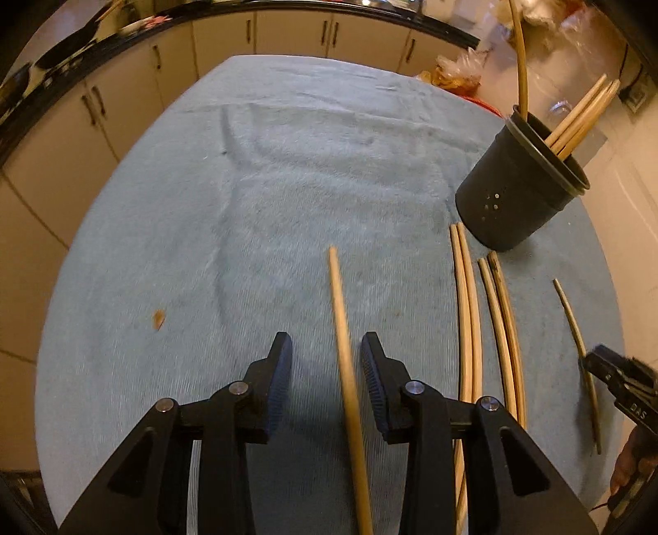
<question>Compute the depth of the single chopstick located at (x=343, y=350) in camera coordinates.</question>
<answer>The camera is 5.1 in from the single chopstick located at (x=343, y=350).</answer>
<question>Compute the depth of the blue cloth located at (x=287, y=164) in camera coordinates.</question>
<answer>The camera is 7.2 in from the blue cloth located at (x=287, y=164).</answer>
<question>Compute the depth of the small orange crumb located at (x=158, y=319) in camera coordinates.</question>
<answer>The camera is 4.8 in from the small orange crumb located at (x=158, y=319).</answer>
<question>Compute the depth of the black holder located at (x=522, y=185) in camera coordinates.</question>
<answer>The camera is 4.9 in from the black holder located at (x=522, y=185).</answer>
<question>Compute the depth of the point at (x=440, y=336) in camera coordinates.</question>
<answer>The camera is 5.6 in from the point at (x=440, y=336).</answer>
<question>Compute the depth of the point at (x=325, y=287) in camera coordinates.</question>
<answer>The camera is 5.7 in from the point at (x=325, y=287).</answer>
